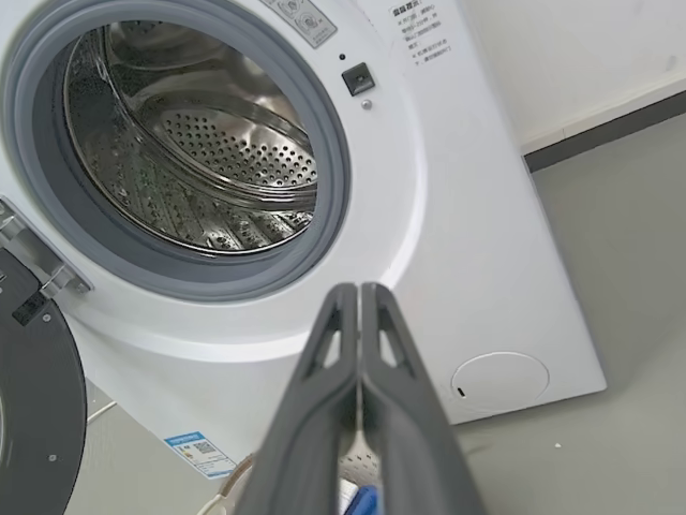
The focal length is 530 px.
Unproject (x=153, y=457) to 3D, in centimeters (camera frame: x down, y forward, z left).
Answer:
(39.1, 102.9, 37.2)

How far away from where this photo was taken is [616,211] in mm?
894

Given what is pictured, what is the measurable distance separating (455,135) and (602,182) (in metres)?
0.651

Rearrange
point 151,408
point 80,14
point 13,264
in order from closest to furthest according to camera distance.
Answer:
1. point 80,14
2. point 13,264
3. point 151,408

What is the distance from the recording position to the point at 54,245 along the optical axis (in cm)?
60.1

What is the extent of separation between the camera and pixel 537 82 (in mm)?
1002

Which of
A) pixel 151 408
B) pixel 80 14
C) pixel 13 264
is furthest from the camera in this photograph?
pixel 151 408

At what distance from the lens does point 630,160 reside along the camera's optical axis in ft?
3.212

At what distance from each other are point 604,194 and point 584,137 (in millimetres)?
166

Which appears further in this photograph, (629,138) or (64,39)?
(629,138)

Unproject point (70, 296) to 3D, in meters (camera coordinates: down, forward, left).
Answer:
(0.046, 0.634, 0.327)

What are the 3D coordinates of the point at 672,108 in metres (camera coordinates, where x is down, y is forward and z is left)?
(-0.283, 0.994, -0.626)

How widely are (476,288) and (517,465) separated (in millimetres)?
256

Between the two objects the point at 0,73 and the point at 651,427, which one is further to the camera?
the point at 651,427

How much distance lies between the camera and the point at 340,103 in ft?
1.532

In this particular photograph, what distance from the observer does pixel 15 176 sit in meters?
0.554

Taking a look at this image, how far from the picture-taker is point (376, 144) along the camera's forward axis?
484 millimetres

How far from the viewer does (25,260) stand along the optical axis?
593mm

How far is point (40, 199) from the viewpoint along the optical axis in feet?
1.868

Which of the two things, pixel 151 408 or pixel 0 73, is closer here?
pixel 0 73

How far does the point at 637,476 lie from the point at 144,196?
783mm

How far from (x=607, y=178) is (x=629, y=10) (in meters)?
0.290

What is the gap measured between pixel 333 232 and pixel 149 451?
0.757 metres
